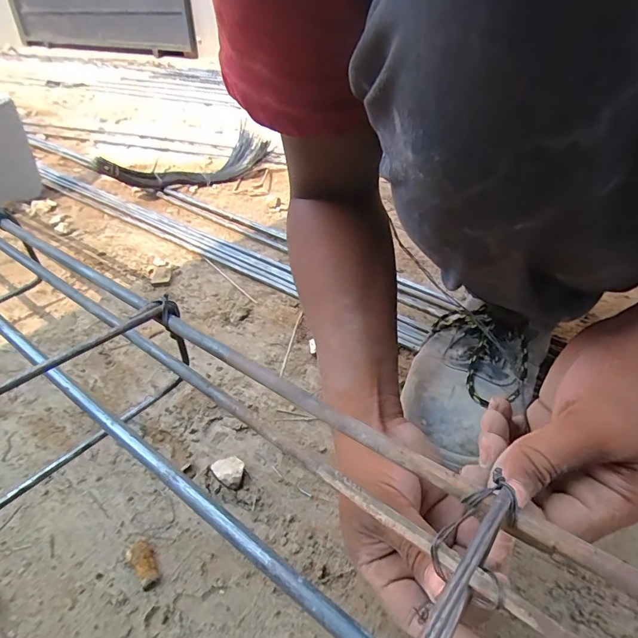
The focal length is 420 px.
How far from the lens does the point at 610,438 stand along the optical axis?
172 millimetres

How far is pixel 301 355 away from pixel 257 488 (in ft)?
0.558

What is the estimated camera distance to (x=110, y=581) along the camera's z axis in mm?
287

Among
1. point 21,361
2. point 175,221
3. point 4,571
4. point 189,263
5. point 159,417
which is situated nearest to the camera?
point 4,571

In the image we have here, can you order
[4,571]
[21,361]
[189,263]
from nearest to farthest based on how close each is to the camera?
[4,571], [21,361], [189,263]

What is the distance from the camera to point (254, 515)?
324 mm

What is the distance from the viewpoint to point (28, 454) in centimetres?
36.9

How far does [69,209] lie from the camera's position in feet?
2.841

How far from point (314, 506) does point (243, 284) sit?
370 mm

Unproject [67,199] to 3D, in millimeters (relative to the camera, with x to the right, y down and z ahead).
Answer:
(-536, -255, 900)

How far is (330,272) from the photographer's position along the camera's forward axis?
331mm

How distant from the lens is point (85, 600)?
10.91 inches

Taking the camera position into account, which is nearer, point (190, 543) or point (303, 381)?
point (190, 543)

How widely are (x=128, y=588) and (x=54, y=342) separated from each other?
32.2 cm

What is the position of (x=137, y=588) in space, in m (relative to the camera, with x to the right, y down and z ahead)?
(-0.122, 0.181, 0.283)

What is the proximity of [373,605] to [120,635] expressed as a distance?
0.520ft

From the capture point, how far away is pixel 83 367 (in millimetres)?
466

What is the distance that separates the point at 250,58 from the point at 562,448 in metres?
0.276

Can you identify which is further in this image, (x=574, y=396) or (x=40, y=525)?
(x=40, y=525)

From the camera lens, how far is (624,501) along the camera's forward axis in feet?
0.600

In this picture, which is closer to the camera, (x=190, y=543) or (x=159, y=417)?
(x=190, y=543)

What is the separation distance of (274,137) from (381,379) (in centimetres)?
86.7

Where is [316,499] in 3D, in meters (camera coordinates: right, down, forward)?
(-0.002, 0.144, 0.337)
